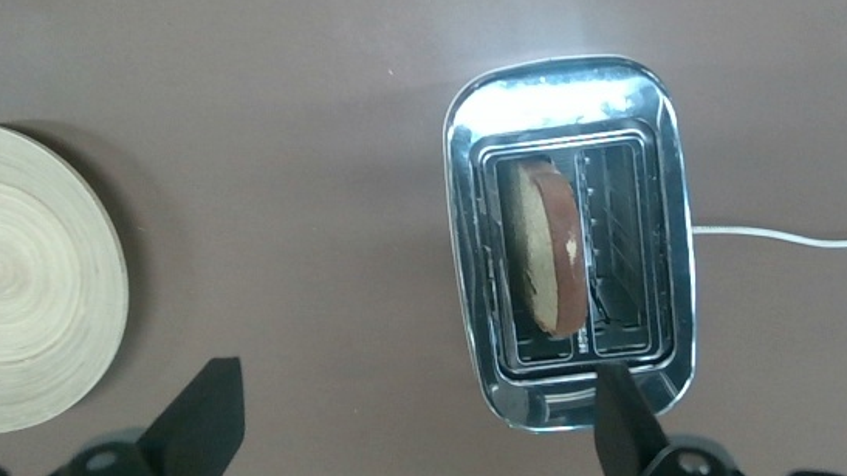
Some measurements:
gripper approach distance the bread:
18.2 centimeters.
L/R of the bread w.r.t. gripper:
Right.
